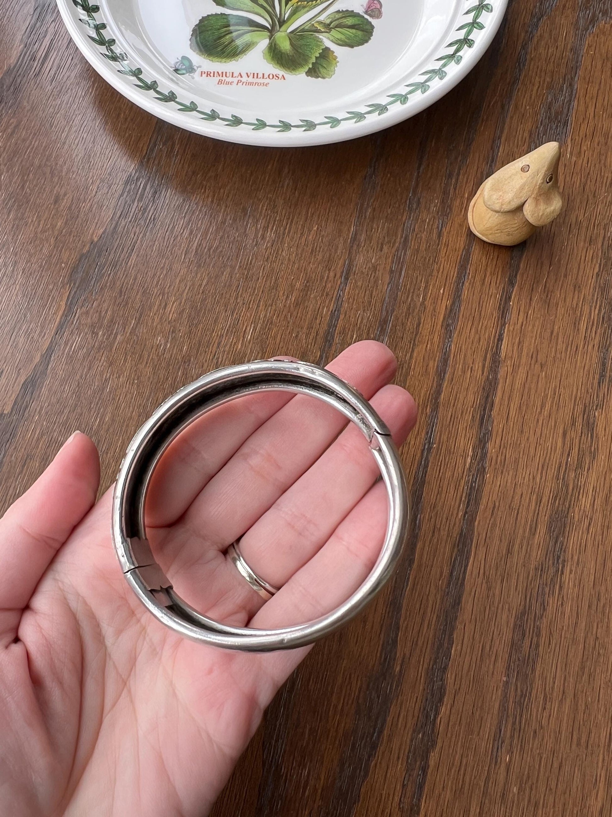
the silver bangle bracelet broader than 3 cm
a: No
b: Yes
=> b
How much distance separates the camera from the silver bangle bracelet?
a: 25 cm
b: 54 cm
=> a
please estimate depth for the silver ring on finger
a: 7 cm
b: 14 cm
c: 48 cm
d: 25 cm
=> d
